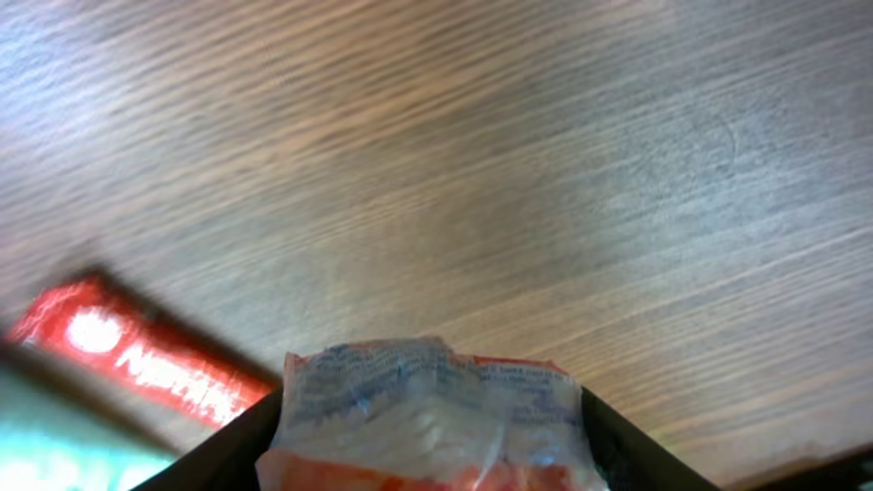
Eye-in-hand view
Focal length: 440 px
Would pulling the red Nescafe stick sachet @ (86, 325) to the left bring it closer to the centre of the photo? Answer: No.
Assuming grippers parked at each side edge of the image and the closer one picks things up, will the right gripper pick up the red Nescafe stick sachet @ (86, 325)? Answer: No.
